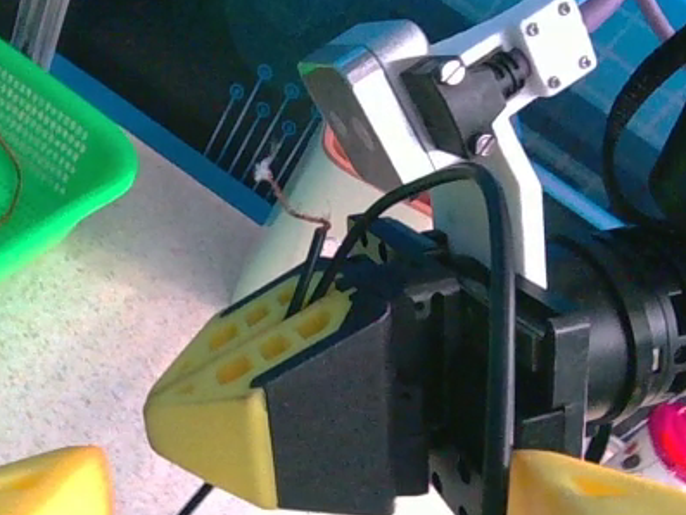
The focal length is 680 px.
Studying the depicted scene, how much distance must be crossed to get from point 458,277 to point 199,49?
0.644 m

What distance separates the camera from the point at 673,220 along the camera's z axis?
19.4 centimetres

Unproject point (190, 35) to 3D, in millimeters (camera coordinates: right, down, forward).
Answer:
(-171, -250, 740)

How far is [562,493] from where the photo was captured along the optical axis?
7.8cm

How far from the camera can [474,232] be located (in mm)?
185

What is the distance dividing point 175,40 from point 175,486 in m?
0.497

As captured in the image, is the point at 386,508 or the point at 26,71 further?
the point at 26,71

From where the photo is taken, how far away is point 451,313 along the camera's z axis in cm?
17.2

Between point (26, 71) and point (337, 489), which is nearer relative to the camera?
point (337, 489)

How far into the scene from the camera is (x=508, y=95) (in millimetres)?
161

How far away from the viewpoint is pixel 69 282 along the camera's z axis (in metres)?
0.561

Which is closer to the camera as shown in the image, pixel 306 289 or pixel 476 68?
pixel 476 68

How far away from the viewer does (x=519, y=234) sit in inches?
6.80

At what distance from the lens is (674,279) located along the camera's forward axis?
19.6cm

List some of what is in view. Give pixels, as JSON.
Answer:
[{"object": "black cable", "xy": [495, 396]}]

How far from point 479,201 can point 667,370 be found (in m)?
0.075

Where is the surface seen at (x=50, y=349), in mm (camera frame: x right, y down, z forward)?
(-227, 72, 508)
